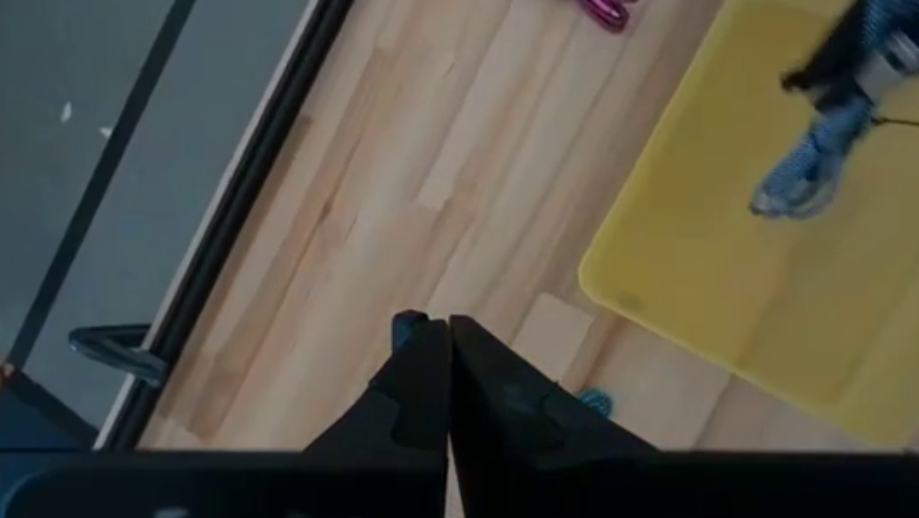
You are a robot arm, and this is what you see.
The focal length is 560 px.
**Question:** Is the yellow tray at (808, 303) rightward of where the gripper currently is? Return JSON.
**Answer:** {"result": true}

**Question:** How far forward is the yellow tray, measured from the fingertips along where the gripper points in centimetres? No need to be exact. Return JSON.
**Answer:** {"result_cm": 23}

